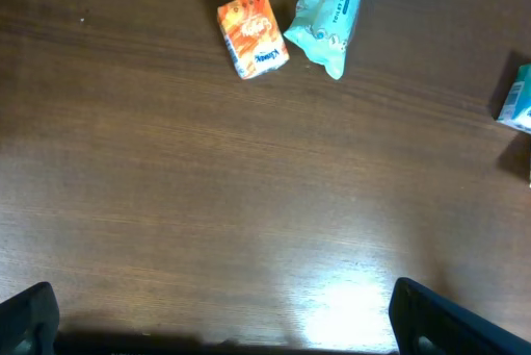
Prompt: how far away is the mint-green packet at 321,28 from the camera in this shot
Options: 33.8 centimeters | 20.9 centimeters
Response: 33.8 centimeters

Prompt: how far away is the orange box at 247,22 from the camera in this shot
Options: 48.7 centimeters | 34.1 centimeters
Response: 34.1 centimeters

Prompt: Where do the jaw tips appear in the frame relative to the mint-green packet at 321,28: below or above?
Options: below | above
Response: below

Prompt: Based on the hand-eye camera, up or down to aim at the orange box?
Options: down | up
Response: up

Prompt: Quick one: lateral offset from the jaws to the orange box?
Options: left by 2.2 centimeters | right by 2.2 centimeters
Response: right by 2.2 centimeters

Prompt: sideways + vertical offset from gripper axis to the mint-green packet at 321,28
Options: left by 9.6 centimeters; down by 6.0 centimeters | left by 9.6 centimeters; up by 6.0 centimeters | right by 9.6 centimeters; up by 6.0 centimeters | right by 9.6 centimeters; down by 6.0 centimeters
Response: right by 9.6 centimeters; up by 6.0 centimeters

